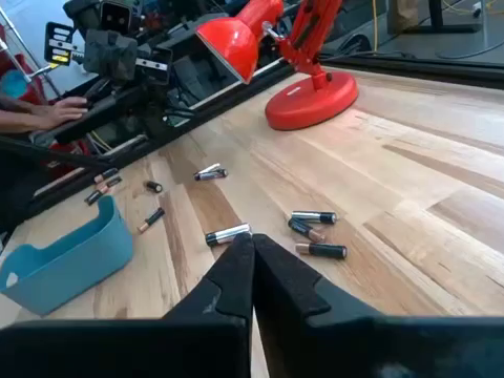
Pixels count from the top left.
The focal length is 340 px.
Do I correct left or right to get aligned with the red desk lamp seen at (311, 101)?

right

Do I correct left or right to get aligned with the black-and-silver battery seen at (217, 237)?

left

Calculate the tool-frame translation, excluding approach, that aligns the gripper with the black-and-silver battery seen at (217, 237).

left: 1.6cm, then down: 11.8cm

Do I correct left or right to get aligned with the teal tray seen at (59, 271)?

left

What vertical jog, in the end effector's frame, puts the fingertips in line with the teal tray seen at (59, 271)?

down: 15.2cm

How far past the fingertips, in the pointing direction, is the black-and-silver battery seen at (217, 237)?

around 22.6cm

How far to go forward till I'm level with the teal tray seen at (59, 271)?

around 21.3cm

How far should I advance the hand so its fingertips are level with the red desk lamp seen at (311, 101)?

around 42.3cm

